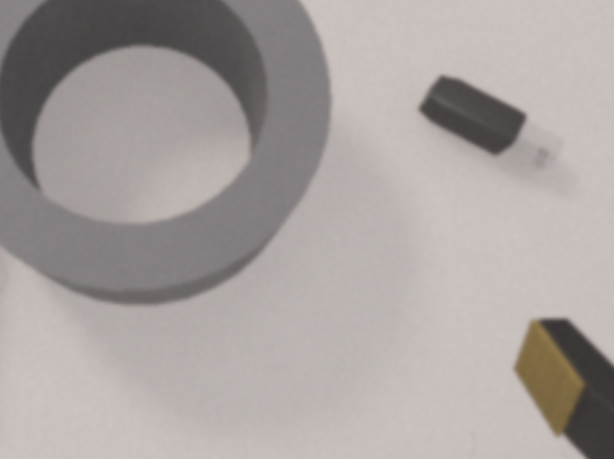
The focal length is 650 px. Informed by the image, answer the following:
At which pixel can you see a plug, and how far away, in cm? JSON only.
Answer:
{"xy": [489, 124], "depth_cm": 23.1}

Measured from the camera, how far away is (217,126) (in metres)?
0.23

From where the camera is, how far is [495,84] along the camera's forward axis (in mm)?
251

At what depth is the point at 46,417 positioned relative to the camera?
19.8 cm

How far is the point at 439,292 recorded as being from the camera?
231 millimetres

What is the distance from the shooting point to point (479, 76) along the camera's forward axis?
0.25 meters

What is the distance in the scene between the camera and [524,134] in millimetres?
234

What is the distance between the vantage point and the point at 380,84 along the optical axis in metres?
0.24

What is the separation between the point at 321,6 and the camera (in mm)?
245
